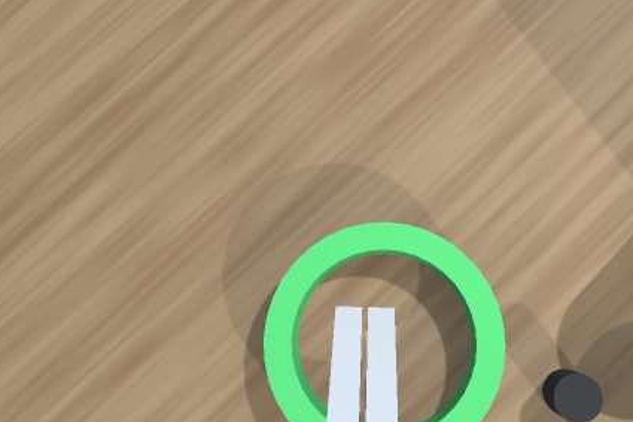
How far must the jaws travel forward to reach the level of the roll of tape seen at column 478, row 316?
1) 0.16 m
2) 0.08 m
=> 1
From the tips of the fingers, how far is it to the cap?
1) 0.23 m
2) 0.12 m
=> 1
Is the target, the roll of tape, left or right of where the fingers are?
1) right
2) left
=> 1
